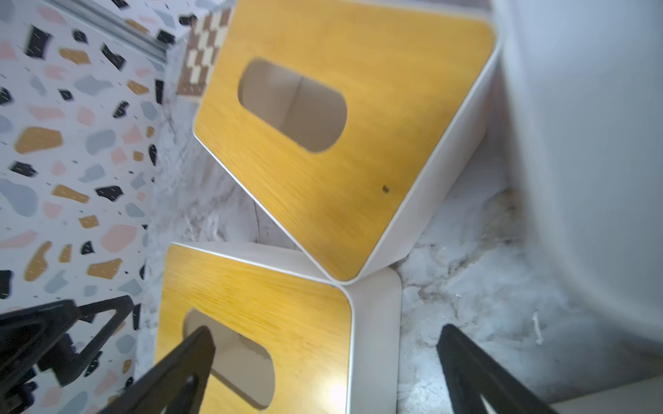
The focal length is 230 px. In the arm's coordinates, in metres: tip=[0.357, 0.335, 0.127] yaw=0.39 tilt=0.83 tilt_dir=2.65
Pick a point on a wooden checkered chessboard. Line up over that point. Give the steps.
Wooden checkered chessboard: at (205, 38)
Where the gripper would land: (355, 322)
Error right in the picture ≈ -0.281 m
Error up in the picture ≈ 0.326 m
Picture right, in the arm's axes = (cos(yaw), sin(yaw)) = (cos(0.39), sin(0.39)) = (0.925, 0.380)
Picture up, in the arm's axes = (-sin(yaw), cos(yaw)) = (-0.380, 0.925)
Move = error right × picture right + error up × picture up = -0.281 × (0.925, 0.380) + 0.326 × (-0.380, 0.925) = (-0.384, 0.195) m
Target = tip + move = (0.357, 0.335) + (-0.384, 0.195) = (-0.027, 0.530) m
Distance to move = √((-0.384)² + 0.195²) = 0.431 m
Already lined up (within 0.02 m)? 0.431 ≥ 0.02, so no
